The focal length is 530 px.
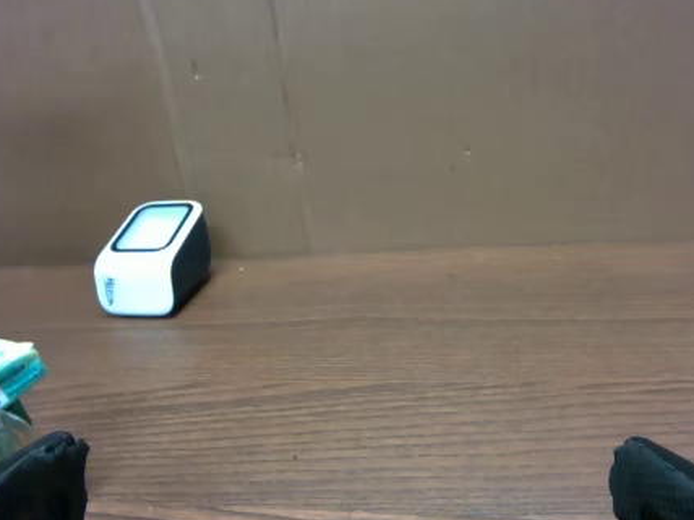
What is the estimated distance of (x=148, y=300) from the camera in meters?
0.542

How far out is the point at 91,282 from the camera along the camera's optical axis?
2.164 ft

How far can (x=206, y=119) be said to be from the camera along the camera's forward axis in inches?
24.18

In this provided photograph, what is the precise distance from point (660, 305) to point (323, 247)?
1.218 ft

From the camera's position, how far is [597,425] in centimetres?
34.2

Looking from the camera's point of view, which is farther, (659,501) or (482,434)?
(482,434)

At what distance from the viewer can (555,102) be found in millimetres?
550

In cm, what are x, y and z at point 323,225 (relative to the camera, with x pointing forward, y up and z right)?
(64.6, 4.1, -2.8)

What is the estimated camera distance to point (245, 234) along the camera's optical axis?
0.666 meters

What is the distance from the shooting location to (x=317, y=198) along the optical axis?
24.89 inches

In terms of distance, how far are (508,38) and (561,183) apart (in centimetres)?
16.8

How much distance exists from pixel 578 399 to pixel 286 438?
209 millimetres

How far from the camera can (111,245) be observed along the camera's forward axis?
0.564 m

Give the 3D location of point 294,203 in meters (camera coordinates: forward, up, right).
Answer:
(0.640, 0.068, -0.063)

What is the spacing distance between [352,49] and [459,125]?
0.140 m

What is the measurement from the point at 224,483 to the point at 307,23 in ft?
1.481

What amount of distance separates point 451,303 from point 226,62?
35.8 cm

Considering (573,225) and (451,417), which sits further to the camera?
(573,225)

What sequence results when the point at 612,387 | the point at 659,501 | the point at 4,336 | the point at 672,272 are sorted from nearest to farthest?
1. the point at 659,501
2. the point at 612,387
3. the point at 672,272
4. the point at 4,336

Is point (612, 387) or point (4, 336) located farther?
point (4, 336)

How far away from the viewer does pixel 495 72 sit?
1.797ft

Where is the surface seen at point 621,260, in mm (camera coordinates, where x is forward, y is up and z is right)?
(556, 0, 296)

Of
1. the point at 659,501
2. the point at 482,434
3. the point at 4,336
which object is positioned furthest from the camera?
the point at 4,336
